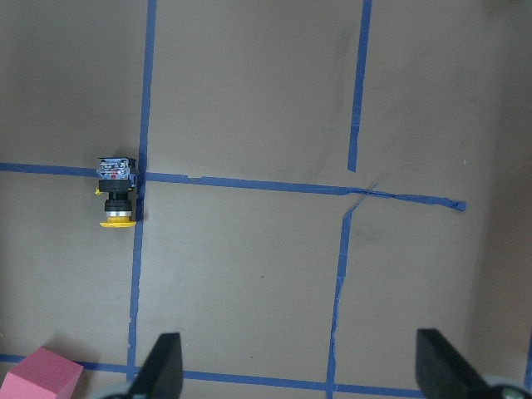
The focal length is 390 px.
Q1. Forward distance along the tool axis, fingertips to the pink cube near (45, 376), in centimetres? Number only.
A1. 24.9

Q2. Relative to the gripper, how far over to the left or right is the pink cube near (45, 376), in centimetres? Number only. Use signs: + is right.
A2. -26.2

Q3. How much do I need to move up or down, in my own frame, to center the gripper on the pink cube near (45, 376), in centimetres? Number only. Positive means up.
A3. -16.5

